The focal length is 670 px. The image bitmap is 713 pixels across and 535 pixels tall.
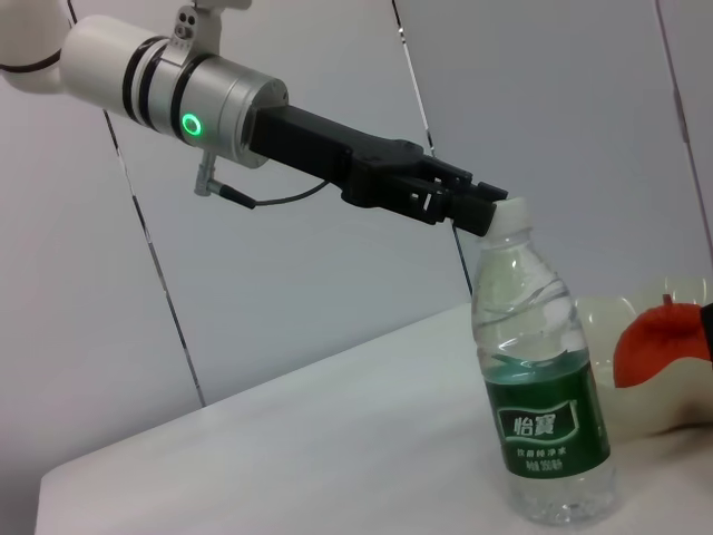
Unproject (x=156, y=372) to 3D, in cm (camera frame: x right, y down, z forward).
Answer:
(-25.8, 12.9, 84.1)

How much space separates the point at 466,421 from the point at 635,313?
17.1 centimetres

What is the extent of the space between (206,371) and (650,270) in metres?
0.54

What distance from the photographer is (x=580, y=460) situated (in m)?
0.36

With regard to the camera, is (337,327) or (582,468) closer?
(582,468)

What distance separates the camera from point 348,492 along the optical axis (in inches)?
19.44

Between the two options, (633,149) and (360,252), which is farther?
(360,252)

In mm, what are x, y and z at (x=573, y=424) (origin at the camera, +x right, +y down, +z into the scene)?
(110, 82, 357)

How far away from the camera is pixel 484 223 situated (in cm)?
35.8

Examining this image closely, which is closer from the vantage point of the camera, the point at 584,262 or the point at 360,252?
the point at 584,262

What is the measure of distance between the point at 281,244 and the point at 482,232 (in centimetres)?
55.7

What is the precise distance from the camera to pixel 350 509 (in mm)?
465

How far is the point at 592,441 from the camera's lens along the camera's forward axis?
36.1cm

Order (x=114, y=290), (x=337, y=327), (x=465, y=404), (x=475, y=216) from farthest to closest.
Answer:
(x=337, y=327)
(x=114, y=290)
(x=465, y=404)
(x=475, y=216)

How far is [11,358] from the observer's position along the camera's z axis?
0.78m

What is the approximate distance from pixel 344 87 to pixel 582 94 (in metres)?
0.34

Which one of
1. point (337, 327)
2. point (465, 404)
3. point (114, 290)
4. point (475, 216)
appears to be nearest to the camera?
point (475, 216)

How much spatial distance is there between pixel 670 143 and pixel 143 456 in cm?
60.7

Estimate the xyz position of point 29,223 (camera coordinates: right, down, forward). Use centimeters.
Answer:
(-38.3, -5.2, 77.9)

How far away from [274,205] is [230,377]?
23.0 centimetres

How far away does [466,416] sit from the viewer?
570 millimetres

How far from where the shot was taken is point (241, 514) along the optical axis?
510mm

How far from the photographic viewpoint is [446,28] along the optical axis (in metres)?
0.85
